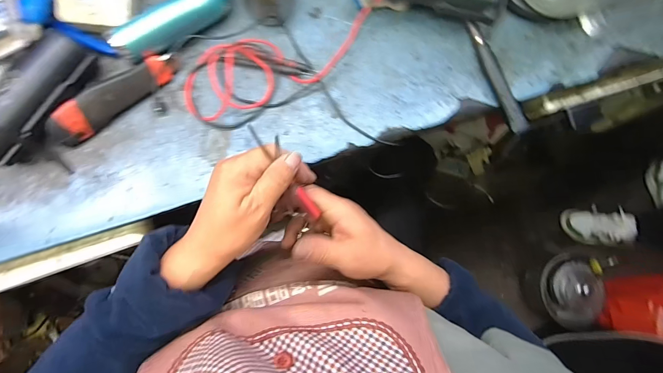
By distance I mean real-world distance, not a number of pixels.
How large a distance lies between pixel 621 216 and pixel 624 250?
0.13m

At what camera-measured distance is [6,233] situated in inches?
14.24

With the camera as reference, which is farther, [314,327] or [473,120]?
[473,120]

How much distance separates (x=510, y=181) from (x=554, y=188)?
0.581 ft

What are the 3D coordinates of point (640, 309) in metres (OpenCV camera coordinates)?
(0.975, 0.389, 1.030)

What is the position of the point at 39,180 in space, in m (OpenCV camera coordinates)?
(-0.331, -0.007, 0.370)

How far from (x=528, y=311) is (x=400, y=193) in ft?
2.94

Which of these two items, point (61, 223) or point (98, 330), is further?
point (61, 223)

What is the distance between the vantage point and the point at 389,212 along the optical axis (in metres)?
0.64

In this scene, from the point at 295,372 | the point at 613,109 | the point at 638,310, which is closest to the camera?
the point at 295,372

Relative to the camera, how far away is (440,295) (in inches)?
14.80

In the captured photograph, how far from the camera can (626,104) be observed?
1119 mm

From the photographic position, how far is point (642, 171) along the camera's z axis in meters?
1.31

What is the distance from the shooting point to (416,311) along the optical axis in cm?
31.7

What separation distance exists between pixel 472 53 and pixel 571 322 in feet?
3.42

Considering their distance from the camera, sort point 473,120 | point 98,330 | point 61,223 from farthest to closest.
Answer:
point 473,120, point 61,223, point 98,330

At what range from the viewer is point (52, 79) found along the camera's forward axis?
0.35 meters

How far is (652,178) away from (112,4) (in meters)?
1.82

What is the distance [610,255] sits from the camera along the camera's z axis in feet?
3.88

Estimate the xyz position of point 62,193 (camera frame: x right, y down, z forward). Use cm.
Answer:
(-30.5, 0.7, 37.0)

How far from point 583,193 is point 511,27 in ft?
3.85

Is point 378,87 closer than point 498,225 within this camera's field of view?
Yes

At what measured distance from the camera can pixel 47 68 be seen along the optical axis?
34.7 centimetres
